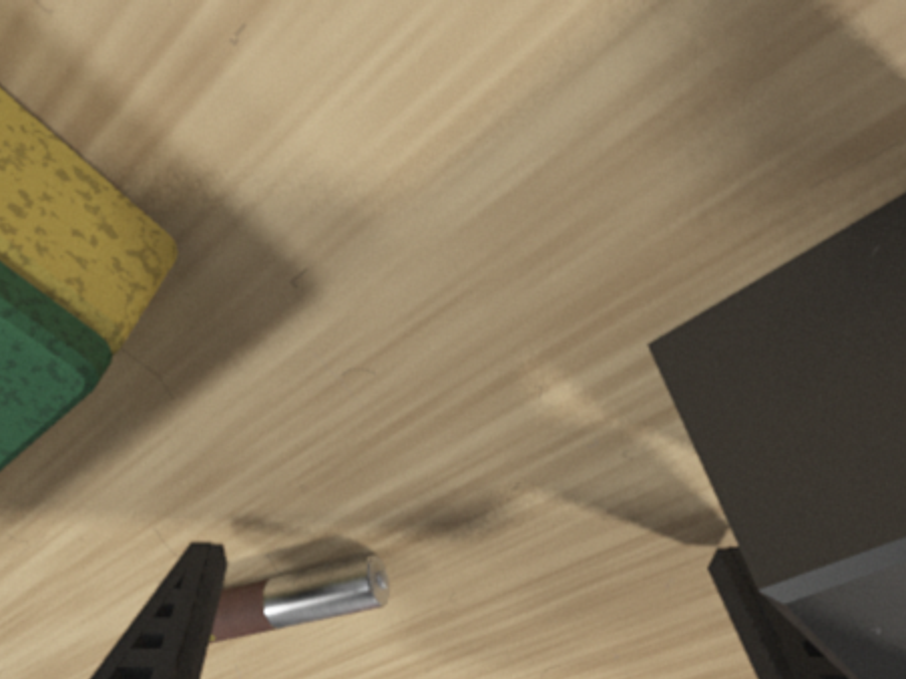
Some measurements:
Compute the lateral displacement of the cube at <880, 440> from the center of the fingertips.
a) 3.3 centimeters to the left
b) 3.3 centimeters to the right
b
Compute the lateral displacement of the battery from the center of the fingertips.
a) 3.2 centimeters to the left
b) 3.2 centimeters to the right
a
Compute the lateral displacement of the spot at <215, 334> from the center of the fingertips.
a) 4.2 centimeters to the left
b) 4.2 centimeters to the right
a
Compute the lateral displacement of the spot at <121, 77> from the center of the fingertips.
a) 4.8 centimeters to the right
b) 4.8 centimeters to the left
b
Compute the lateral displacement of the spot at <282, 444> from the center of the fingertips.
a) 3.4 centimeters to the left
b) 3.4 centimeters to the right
a
